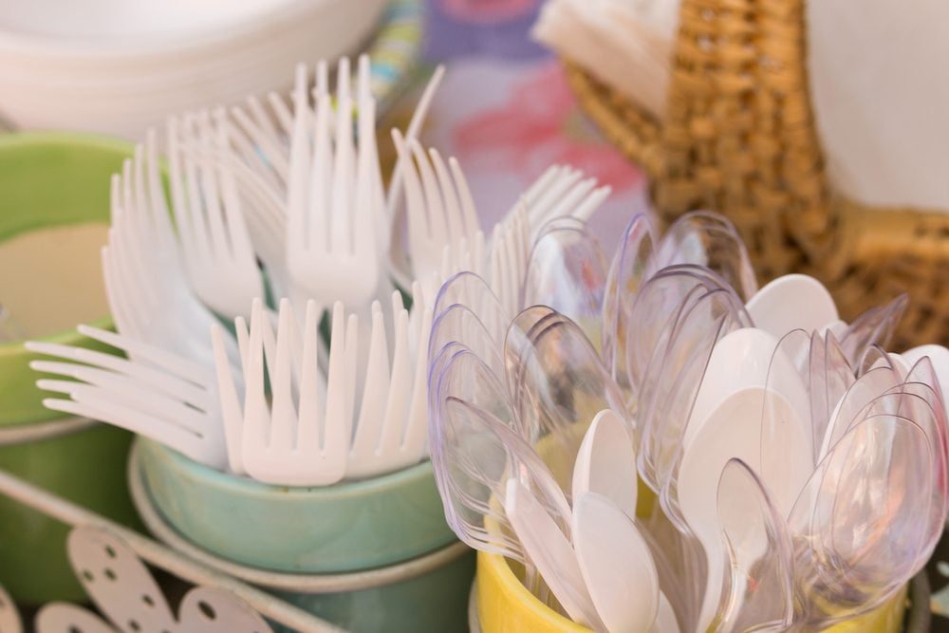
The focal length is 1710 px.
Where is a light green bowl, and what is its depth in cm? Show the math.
Location: (298, 514)
Opposite edges: (150, 497), (452, 534)
Apparent size = √((452 − 150)² + (534 − 497)²) = 304 px
Physical size ≈ 8.1 cm
Depth = focal length × physical size ÷ apparent size = 1710 × 8.1 ÷ 304 = 45.6 cm
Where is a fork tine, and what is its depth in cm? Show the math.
Location: (298, 166)
Opposite edges: (292, 250), (302, 65)
Apparent size = √((302 − 292)² + (250 − 65)²) = 185 px
Physical size ≈ 5.5 cm
Depth = focal length × physical size ÷ apparent size = 1710 × 5.5 ÷ 185 = 50.8 cm
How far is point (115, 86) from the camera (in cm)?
61.5
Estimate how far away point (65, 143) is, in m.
0.573
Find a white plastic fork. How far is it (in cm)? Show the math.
Location: (332, 197)
Opposite edges: (323, 66), (336, 300)
Apparent size = √((336 − 323)² + (300 − 66)²) = 234 px
Physical size ≈ 6.9 cm
Depth = focal length × physical size ÷ apparent size = 1710 × 6.9 ÷ 234 = 50.4 cm
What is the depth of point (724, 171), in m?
0.559
